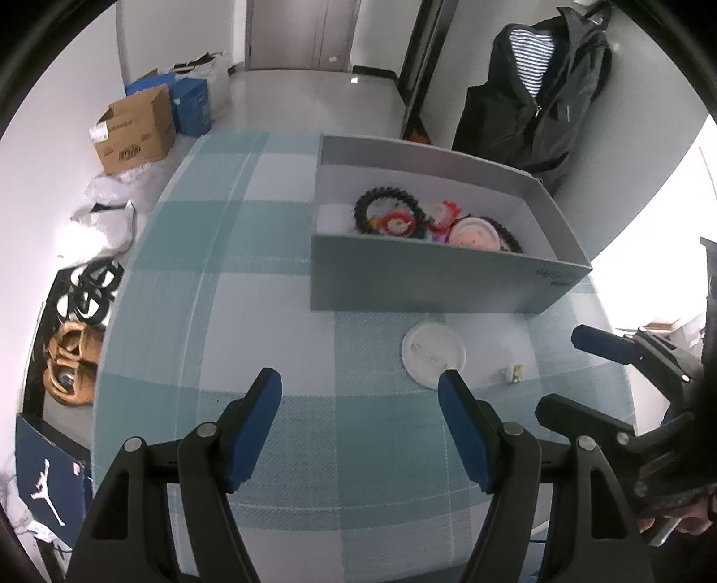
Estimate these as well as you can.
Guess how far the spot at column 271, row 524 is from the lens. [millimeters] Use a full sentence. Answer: The estimated depth of the spot at column 271, row 524 from the camera is 98 mm.
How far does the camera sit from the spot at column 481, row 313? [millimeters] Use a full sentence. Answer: The spot at column 481, row 313 sits 177 mm from the camera.
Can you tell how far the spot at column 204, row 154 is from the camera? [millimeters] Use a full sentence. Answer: Seen from the camera, the spot at column 204, row 154 lies at a depth of 219 mm.
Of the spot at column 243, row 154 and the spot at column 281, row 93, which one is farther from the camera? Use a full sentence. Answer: Of the spot at column 281, row 93 and the spot at column 243, row 154, the more distant from the viewpoint is the spot at column 281, row 93.
